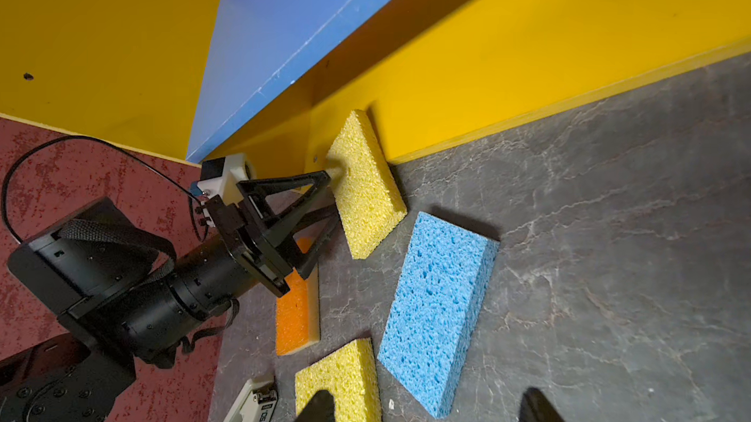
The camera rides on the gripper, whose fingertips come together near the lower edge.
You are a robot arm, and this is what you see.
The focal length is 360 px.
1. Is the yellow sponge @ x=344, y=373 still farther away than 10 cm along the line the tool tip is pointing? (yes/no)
yes
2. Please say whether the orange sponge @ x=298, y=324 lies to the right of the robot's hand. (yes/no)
no
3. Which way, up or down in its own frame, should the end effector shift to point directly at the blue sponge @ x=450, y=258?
down
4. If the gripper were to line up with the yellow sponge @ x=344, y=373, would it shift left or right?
left
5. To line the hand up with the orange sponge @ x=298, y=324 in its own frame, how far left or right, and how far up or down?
left by 136 mm / down by 195 mm
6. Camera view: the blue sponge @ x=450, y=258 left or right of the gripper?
right
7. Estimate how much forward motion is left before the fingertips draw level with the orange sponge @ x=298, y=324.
about 236 mm
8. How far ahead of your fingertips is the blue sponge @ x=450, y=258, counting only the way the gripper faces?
about 155 mm
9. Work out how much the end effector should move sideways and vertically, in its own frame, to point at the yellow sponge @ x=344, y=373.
left by 70 mm / down by 181 mm
